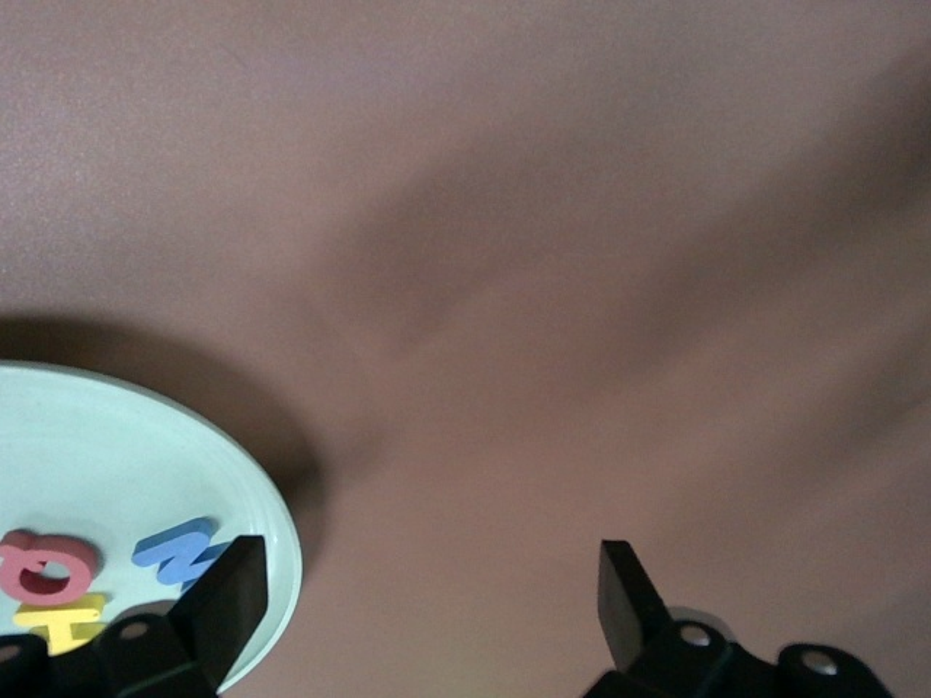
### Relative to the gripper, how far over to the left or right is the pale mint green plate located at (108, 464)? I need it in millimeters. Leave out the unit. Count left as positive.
135

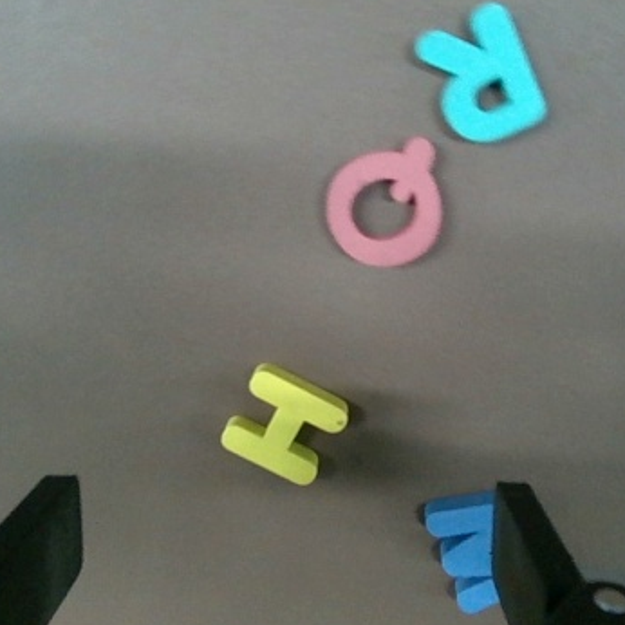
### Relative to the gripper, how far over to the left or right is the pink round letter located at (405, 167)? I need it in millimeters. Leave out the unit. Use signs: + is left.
-30

